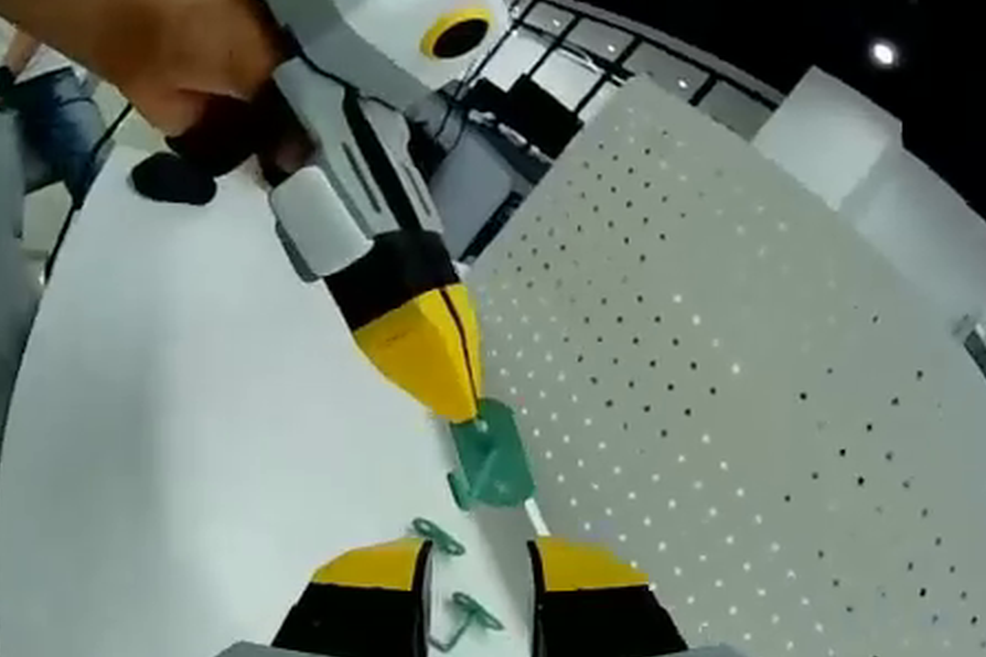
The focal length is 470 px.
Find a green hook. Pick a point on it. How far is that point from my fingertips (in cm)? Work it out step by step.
Where the fingertips would meet: pixel (518, 515), depth: about 12.8 cm
Green hook: pixel (490, 455), depth: about 15.9 cm
Forward = object depth - fingertip depth = 15.9 - 12.8 = 3.1 cm
Right of the fingertips: about -0.7 cm
Down from the fingertips: about -1.0 cm
Total distance = sqrt(forward^2 + right^2 + down^2) = sqrt(3.1^2 + (-0.7)^2 + (-1.0)^2) = 3.3 cm
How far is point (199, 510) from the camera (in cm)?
22.2
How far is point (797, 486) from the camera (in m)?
0.25
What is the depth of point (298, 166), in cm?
13.1
